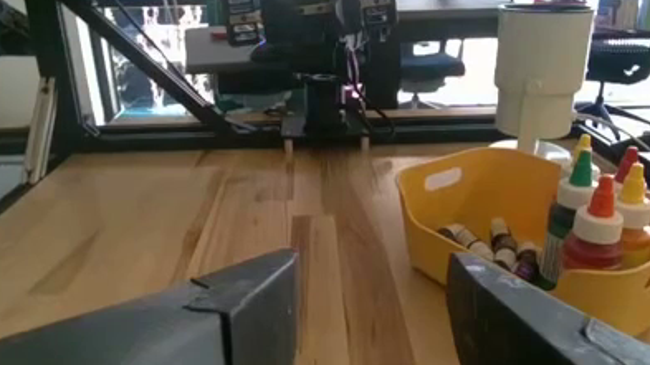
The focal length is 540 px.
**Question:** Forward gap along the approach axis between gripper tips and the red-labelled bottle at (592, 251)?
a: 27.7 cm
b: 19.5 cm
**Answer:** b: 19.5 cm

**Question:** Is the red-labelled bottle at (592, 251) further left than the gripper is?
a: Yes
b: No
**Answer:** b: No

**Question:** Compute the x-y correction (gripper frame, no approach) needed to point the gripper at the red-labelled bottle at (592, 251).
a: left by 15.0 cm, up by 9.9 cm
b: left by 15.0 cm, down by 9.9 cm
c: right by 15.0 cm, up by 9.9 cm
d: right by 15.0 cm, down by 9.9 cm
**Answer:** d: right by 15.0 cm, down by 9.9 cm

